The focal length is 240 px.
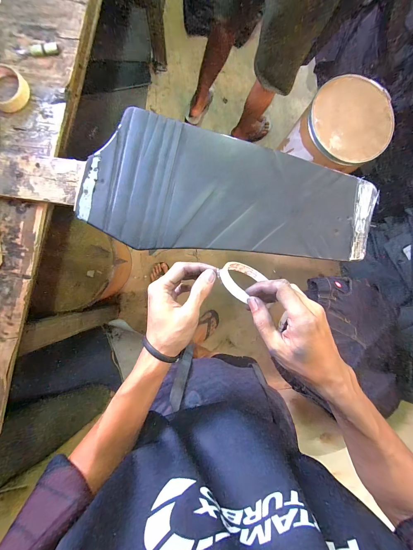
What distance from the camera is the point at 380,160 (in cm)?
133.0

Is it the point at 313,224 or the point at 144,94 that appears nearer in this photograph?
the point at 313,224

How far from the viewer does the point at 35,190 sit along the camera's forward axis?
47.3 cm

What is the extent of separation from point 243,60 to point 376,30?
665 mm

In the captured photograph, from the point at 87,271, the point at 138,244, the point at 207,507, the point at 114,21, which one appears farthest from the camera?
the point at 114,21

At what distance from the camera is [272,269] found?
1417 mm

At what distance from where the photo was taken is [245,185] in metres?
0.492

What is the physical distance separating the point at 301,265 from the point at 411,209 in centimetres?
58.1

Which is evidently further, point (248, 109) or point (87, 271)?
point (248, 109)

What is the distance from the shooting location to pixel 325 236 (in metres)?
0.509

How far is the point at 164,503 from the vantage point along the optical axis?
0.223 metres

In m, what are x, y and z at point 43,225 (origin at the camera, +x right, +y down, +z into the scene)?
(-0.348, -0.105, 0.509)

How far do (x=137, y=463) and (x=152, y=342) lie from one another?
0.449 feet

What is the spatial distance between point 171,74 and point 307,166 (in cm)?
135.1

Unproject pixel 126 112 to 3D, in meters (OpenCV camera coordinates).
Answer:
(-0.157, -0.320, 0.469)

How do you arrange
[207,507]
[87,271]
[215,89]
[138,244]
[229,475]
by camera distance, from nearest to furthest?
1. [207,507]
2. [229,475]
3. [138,244]
4. [87,271]
5. [215,89]

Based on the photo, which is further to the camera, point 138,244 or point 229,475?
point 138,244

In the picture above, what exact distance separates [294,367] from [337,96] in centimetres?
109.3

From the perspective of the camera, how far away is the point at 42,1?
20.19 inches

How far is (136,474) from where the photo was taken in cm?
25.9

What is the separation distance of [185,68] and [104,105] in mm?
582

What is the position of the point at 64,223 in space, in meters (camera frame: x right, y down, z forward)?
(-0.482, -0.175, 0.811)

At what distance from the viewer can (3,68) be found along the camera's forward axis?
49.4cm
